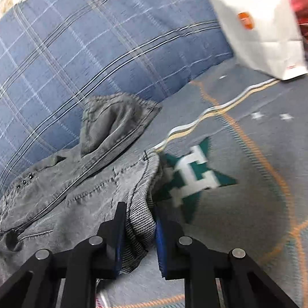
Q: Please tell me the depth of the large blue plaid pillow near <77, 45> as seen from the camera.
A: 0.327m
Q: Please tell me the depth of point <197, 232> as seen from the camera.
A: 0.161m
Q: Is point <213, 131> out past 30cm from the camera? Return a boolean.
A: False
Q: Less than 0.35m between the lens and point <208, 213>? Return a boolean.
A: True
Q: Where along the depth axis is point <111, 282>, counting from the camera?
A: 0.171m
